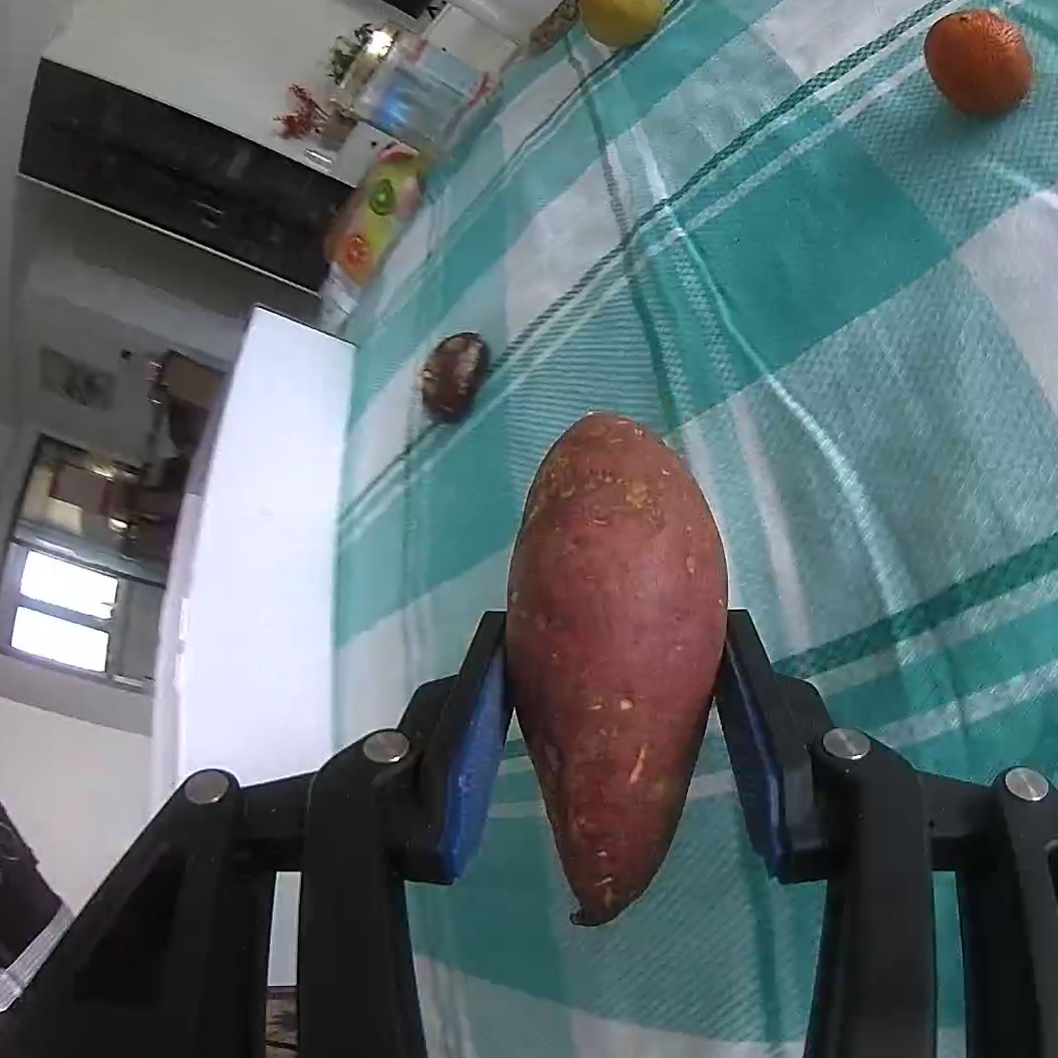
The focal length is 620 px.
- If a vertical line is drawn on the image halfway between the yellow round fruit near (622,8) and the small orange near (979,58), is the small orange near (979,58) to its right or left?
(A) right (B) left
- A
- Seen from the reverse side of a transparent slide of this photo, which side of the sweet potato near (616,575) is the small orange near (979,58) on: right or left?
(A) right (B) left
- B
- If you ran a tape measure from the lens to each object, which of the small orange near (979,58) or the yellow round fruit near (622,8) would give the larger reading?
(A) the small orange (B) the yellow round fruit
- B
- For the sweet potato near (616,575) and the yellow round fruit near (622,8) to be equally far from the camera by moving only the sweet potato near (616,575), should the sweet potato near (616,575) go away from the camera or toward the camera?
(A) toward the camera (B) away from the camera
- B
